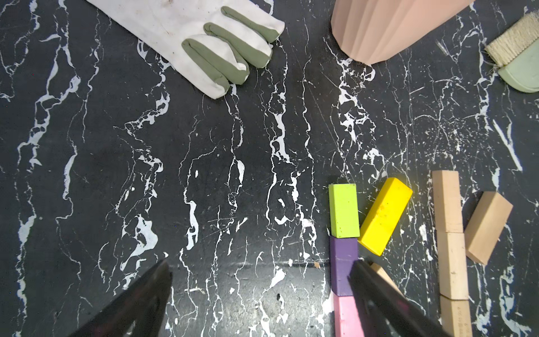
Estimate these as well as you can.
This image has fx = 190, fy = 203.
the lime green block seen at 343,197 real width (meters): 0.033
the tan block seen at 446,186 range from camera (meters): 0.249
